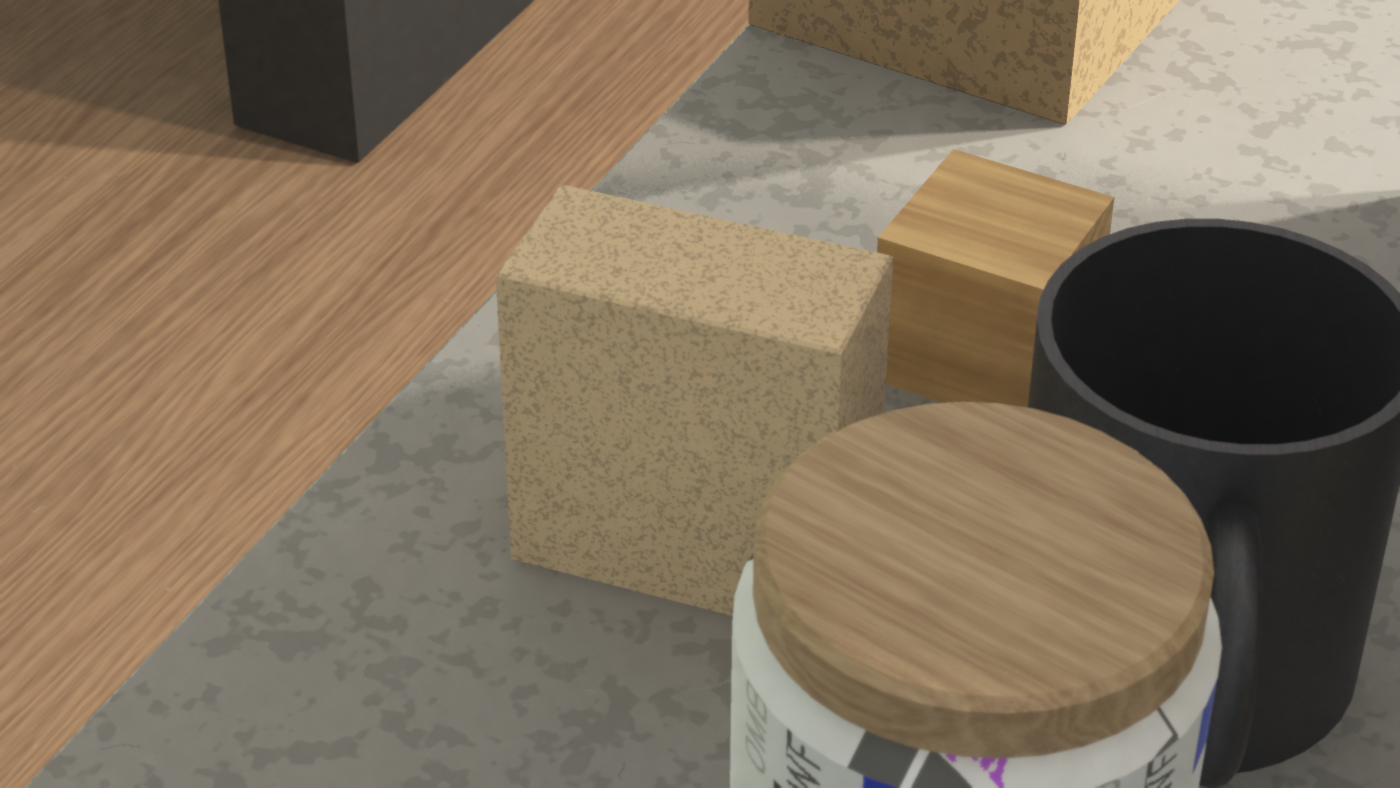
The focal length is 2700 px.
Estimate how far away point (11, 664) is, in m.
1.508
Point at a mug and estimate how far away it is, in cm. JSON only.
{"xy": [1247, 377], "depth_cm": 62.2}
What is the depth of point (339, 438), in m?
1.661
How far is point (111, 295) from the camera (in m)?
1.774
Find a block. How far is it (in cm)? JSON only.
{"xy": [979, 275], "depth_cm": 66.7}
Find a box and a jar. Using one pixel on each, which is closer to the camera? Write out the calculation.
Box: at (672, 384), depth ≈ 59.7 cm
Jar: at (973, 612), depth ≈ 47.0 cm
Depths: 47.0 < 59.7
Closer: jar
